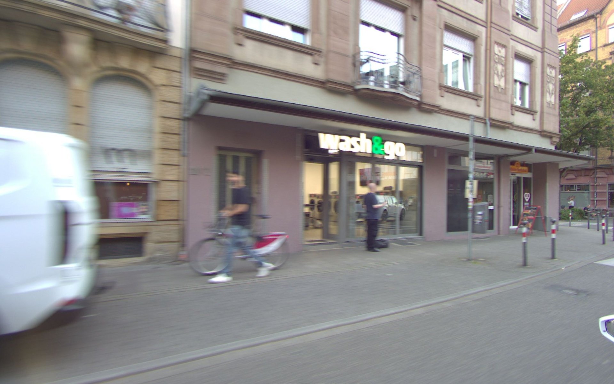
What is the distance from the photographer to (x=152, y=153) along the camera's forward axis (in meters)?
6.41

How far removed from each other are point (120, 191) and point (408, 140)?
25.7ft

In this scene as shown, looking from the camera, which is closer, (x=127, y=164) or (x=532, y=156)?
(x=127, y=164)

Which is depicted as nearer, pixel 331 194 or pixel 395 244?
pixel 395 244

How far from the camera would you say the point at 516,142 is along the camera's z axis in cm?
1063

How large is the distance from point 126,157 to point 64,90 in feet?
4.99

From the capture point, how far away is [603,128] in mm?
24284

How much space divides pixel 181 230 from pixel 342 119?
4.20 meters

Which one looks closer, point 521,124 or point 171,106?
point 171,106

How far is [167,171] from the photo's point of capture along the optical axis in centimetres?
649

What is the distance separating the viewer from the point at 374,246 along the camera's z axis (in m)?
8.12

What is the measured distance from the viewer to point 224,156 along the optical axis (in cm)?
731

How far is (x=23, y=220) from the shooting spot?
245 centimetres

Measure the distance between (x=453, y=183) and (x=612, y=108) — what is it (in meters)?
21.9

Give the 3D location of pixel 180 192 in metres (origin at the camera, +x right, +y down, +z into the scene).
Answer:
(-2.71, -0.05, 6.64)

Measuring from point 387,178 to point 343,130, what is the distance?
14.9 ft

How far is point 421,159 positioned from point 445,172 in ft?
3.90

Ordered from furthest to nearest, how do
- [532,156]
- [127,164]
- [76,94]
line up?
[532,156], [127,164], [76,94]

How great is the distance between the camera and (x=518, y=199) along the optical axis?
46.0ft

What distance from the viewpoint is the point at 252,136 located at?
23.7ft

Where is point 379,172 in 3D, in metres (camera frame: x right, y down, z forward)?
(2.81, -0.82, 12.59)

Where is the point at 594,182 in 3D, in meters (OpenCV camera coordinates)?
(27.16, -1.12, 30.01)

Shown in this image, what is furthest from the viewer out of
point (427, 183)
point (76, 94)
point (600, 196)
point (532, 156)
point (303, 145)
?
point (600, 196)
